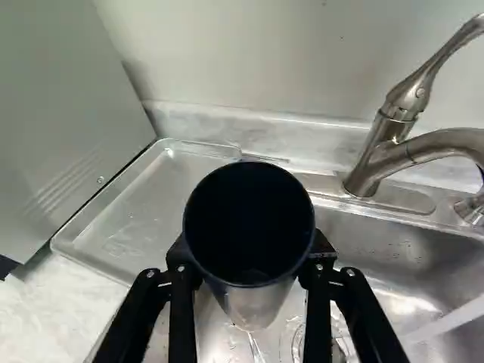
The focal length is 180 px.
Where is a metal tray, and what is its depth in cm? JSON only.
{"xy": [122, 234], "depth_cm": 29.8}
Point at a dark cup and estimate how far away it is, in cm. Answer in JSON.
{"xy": [249, 213], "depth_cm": 15.7}
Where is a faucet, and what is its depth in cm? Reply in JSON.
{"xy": [387, 154], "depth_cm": 22.9}
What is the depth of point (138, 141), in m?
0.391
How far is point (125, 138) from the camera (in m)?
0.363
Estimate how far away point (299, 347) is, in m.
0.346
